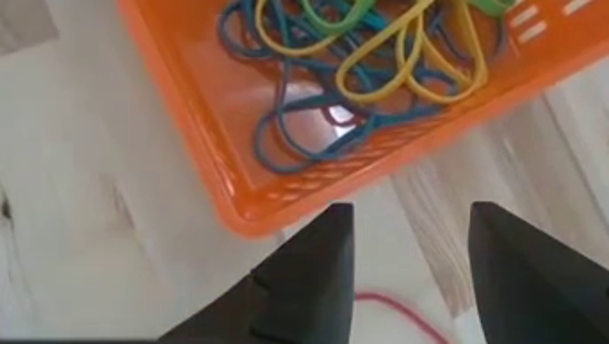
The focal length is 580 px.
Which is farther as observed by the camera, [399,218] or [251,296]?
[399,218]

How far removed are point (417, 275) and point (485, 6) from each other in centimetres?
10.4

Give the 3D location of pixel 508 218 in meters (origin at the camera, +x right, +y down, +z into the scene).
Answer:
(0.034, 0.008, 0.095)

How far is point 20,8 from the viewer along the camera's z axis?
0.664 ft

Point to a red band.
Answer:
(426, 330)

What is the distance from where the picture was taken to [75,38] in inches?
8.04

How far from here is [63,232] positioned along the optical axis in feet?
0.641

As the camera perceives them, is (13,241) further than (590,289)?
Yes

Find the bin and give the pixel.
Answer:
[232,186]

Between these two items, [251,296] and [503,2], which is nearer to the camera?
[251,296]

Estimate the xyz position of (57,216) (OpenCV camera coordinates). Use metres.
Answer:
(-0.079, 0.014, 0.196)

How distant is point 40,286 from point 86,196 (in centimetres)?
3.0

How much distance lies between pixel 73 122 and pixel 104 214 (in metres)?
0.033

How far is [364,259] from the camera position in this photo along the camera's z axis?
8.28 inches

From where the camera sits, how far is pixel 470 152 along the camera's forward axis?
223 mm

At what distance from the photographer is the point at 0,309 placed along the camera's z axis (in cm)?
19.0

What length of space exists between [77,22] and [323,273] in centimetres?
16.6

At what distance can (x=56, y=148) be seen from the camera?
0.198 m

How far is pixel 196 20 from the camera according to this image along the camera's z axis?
0.210 metres
